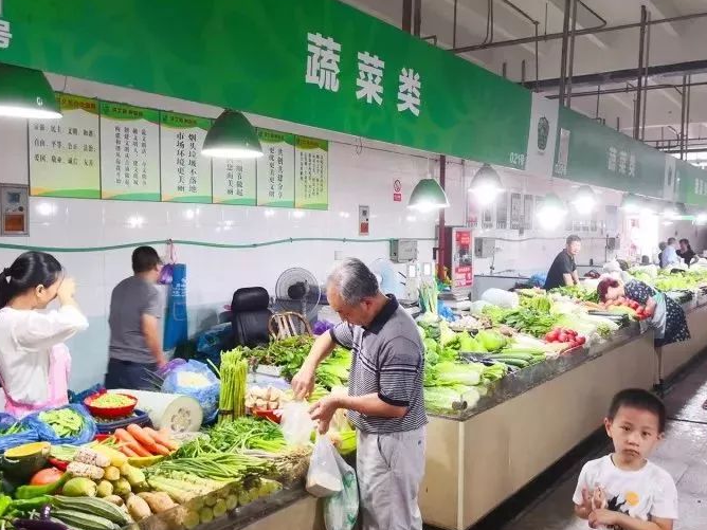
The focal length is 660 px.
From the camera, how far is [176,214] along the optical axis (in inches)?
262

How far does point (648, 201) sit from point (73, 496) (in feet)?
37.3

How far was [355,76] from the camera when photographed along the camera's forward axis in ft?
11.4

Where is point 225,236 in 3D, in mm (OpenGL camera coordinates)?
(-1385, 310, -7179)

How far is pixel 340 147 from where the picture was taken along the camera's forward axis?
8592 millimetres

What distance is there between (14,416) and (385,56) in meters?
2.75

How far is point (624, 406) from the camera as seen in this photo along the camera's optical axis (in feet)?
8.78

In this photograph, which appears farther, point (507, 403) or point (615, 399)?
point (507, 403)

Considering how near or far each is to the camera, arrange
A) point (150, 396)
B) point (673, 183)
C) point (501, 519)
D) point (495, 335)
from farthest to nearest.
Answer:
point (673, 183) → point (495, 335) → point (501, 519) → point (150, 396)

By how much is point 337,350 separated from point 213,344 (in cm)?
212

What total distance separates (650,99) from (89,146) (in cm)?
1267

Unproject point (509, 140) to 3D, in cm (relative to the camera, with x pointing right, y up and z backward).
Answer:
(124, 99, -524)

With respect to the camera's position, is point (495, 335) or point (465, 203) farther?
point (465, 203)

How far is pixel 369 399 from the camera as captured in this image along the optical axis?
3.13 meters

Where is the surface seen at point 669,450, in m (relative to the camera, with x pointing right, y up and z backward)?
(3.06, -1.79, -6.35)

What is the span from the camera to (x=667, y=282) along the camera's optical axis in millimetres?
10692

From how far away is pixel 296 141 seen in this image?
311 inches

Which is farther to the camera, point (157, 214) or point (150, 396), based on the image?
point (157, 214)

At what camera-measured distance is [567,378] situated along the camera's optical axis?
5788 millimetres

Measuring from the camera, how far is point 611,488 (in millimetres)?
2644

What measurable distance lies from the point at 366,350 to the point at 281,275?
4045 millimetres

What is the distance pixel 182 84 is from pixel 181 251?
14.4ft

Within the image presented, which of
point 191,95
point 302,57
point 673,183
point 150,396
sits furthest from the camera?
point 673,183
